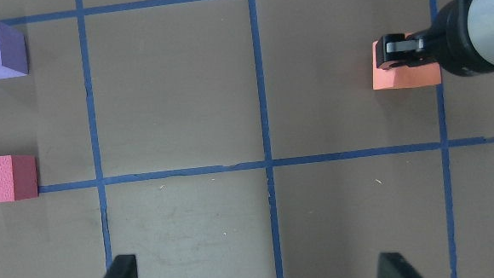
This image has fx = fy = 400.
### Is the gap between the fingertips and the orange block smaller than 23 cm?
No

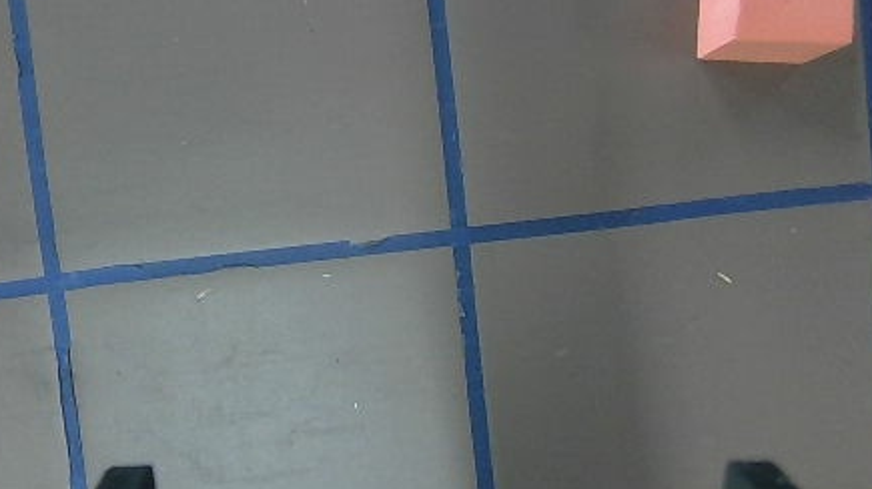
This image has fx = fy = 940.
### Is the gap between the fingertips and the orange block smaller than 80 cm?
Yes

